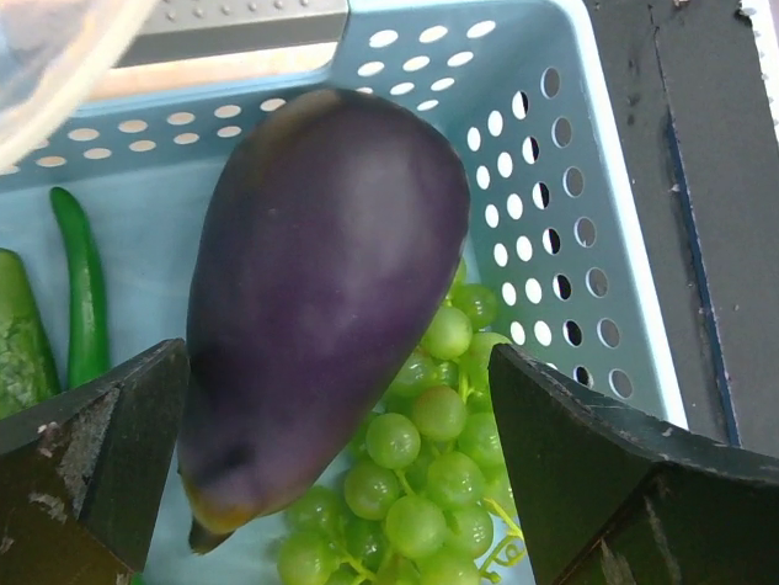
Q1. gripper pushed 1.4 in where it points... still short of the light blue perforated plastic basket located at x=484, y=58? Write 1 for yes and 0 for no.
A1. 1

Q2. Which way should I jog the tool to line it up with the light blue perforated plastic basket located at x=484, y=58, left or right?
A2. right

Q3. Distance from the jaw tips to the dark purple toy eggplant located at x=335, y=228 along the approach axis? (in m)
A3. 0.014

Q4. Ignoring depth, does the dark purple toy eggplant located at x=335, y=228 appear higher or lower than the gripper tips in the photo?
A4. higher

